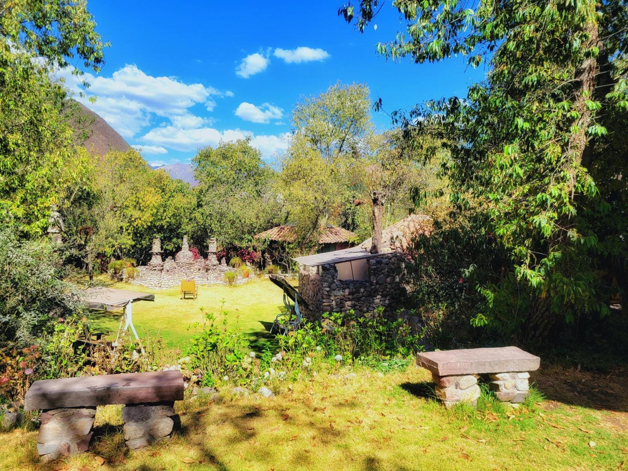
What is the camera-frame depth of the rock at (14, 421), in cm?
403.1
